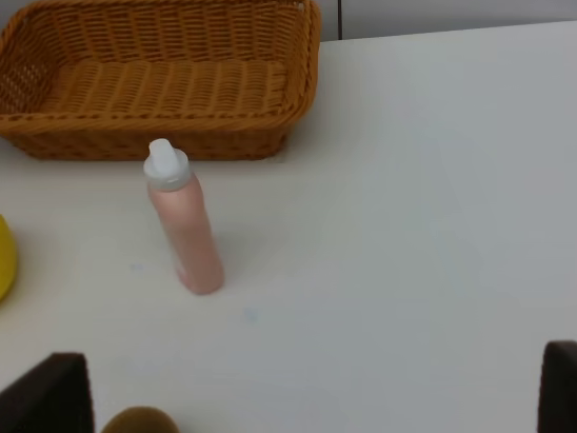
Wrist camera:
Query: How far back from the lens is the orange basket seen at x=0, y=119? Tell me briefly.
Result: It's about 52.9 cm away.
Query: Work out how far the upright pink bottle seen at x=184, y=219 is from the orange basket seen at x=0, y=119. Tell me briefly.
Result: Estimated: 22.7 cm.
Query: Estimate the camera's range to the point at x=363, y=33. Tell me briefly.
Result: Estimated at 70.9 cm.
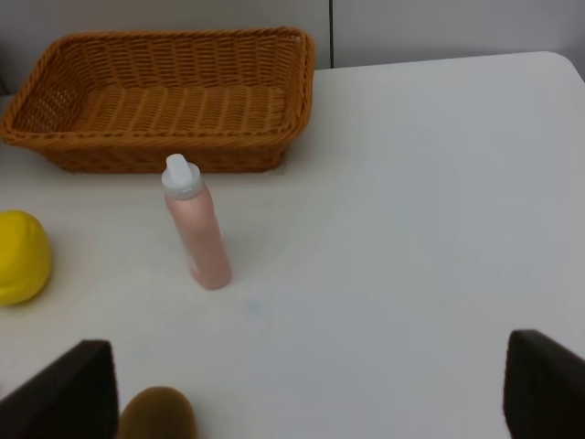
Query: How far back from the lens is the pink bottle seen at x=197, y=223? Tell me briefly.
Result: It's about 40.3 cm away.
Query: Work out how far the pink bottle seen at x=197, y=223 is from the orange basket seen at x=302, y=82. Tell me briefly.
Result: Estimated: 22.5 cm.
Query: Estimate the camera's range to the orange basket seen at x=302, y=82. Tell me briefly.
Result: Estimated at 55.7 cm.
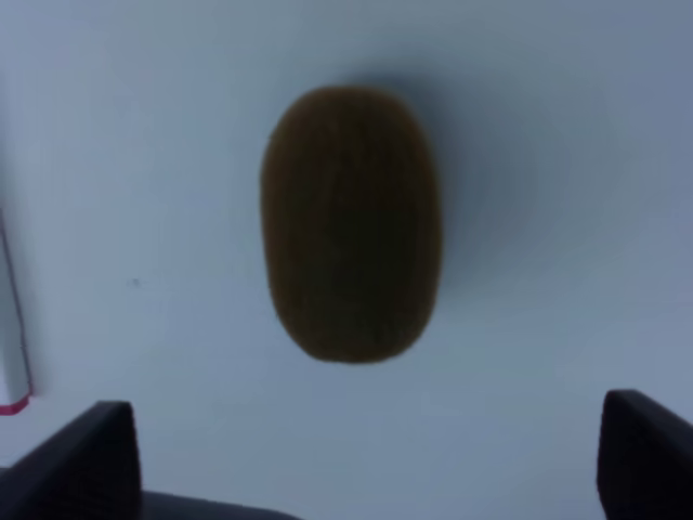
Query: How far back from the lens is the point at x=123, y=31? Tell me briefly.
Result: It's about 21.8 cm away.
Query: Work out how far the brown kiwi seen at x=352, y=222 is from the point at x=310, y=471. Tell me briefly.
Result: Estimated: 12.5 cm.
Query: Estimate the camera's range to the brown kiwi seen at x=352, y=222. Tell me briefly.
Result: Estimated at 17.9 cm.
